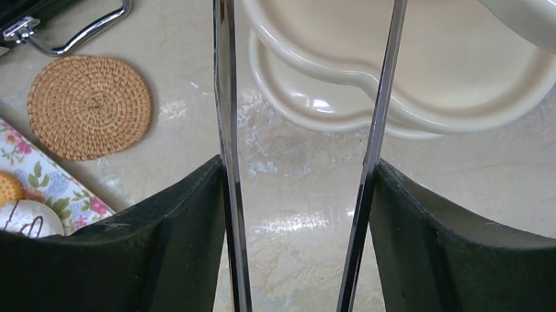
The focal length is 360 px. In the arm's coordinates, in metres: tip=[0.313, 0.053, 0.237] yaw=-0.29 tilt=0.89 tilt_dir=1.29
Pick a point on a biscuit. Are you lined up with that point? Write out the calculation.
Biscuit: pixel (11, 187)
Spot straight below the gripper: (303, 140)
Gap right in the picture ≈ -0.292 m
Gap up in the picture ≈ -0.047 m
Picture right, in the arm's axes = (cos(yaw), sin(yaw)) = (cos(-0.29), sin(-0.29)) = (0.958, -0.286)
Picture up, in the arm's axes = (-sin(yaw), cos(yaw)) = (0.286, 0.958)
Move = gap right × picture right + gap up × picture up = -0.292 × (0.958, -0.286) + (-0.047) × (0.286, 0.958) = (-0.293, 0.038) m
New position = tip + move = (0.313, 0.053) + (-0.293, 0.038) = (0.020, 0.091) m
Length of the move = √((-0.293)² + 0.038²) = 0.295 m
Lined up (within 0.02 m)? 0.295 ≥ 0.02, so no
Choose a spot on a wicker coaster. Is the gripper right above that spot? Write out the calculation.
Wicker coaster: pixel (88, 100)
Spot straight below the gripper: (303, 140)
Gap right in the picture ≈ -0.212 m
Gap up in the picture ≈ 0.040 m
Picture right, in the arm's axes = (cos(yaw), sin(yaw)) = (cos(-0.29), sin(-0.29)) = (0.958, -0.286)
Picture up, in the arm's axes = (-sin(yaw), cos(yaw)) = (0.286, 0.958)
Move = gap right × picture right + gap up × picture up = -0.212 × (0.958, -0.286) + 0.040 × (0.286, 0.958) = (-0.192, 0.099) m
New position = tip + move = (0.313, 0.053) + (-0.192, 0.099) = (0.121, 0.152) m
Length of the move = √((-0.192)² + 0.099²) = 0.216 m
Lined up (within 0.02 m)? 0.216 ≥ 0.02, so no
